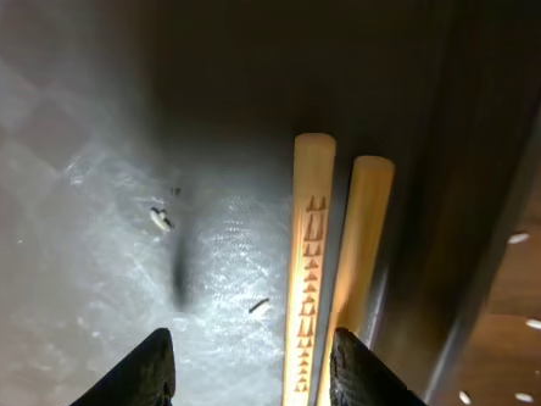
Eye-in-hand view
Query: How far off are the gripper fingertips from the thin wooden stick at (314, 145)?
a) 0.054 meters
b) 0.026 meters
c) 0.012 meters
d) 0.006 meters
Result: a
